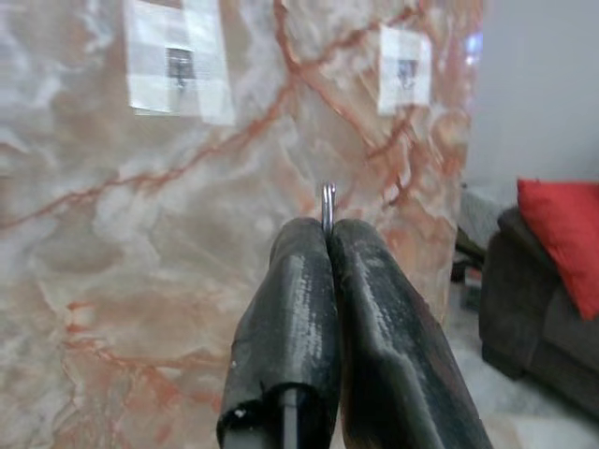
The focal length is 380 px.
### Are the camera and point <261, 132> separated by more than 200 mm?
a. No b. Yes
b

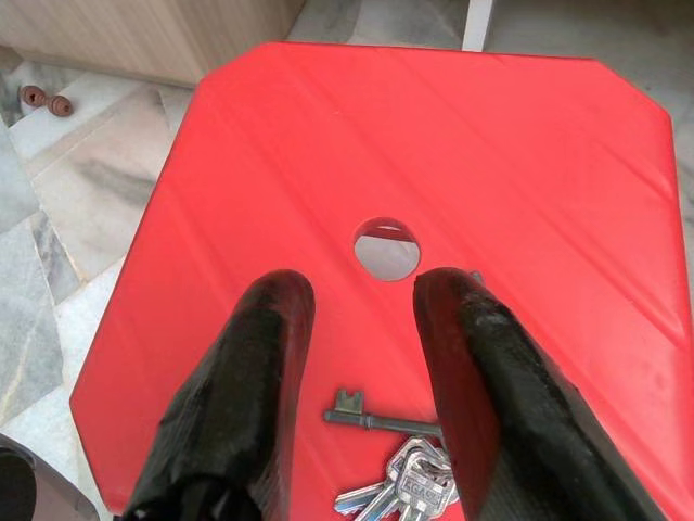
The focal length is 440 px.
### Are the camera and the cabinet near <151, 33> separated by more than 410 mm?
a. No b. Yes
b

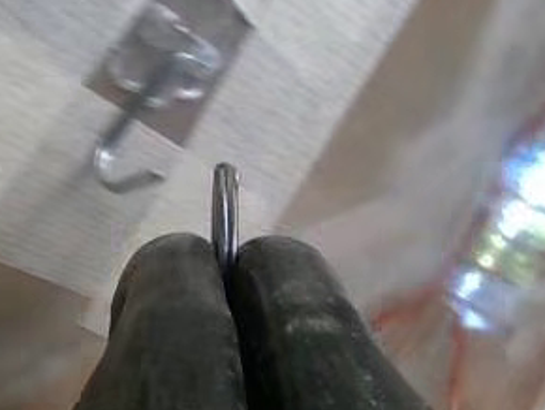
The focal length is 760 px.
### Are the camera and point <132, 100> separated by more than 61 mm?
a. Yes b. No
a

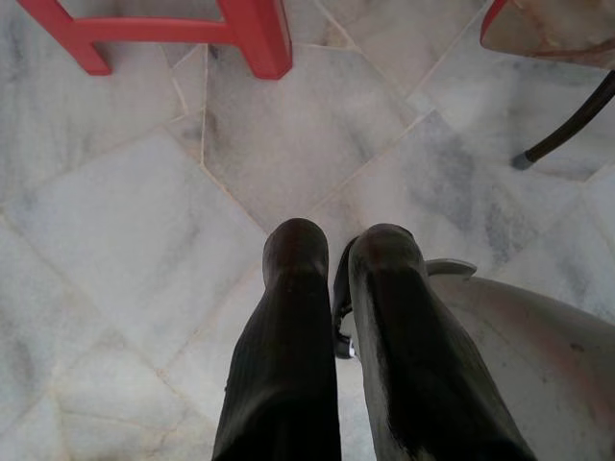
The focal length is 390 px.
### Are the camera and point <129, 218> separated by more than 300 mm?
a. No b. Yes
b

